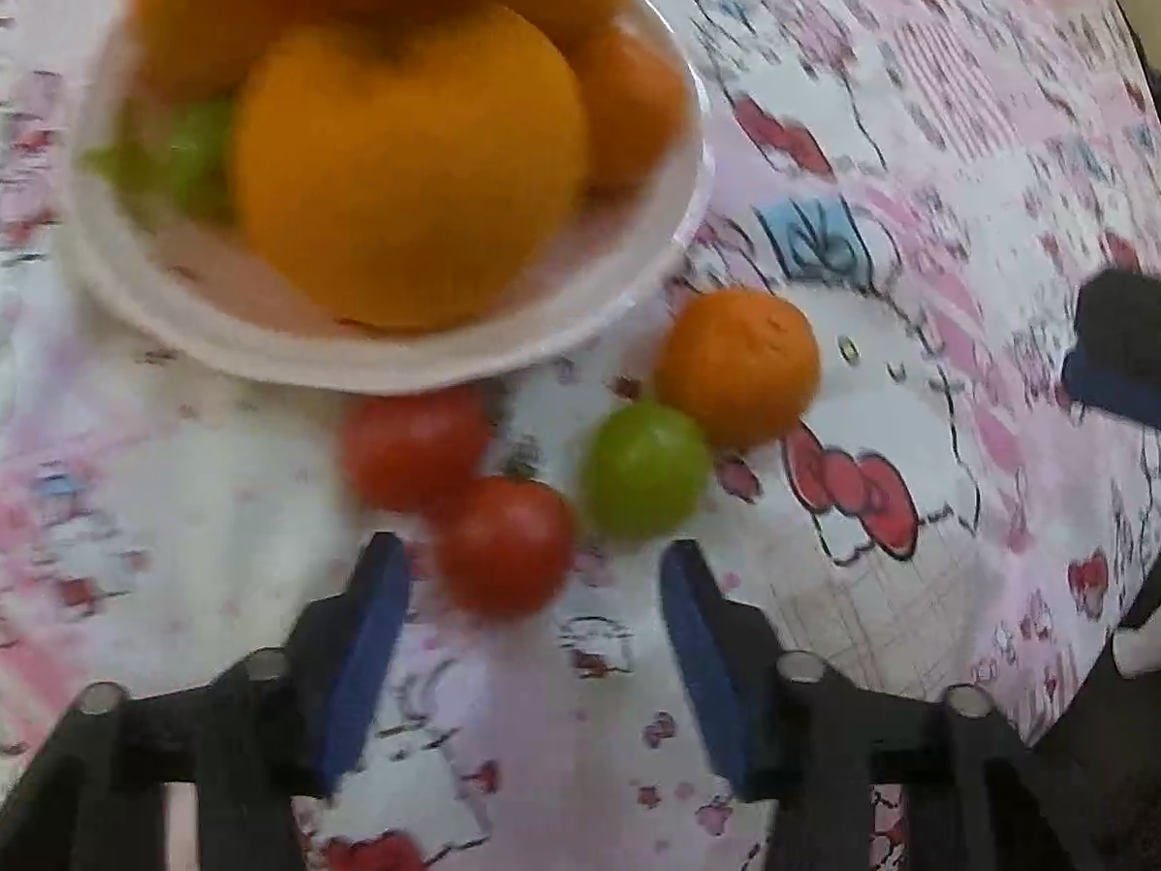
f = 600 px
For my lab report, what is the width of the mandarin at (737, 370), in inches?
around 1.7 in
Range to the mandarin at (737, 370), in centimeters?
around 14.1 cm
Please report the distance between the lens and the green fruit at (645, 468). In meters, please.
around 0.138 m
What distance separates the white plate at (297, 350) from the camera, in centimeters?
around 12.4 cm
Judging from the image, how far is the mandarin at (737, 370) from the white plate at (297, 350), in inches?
around 4.1 in
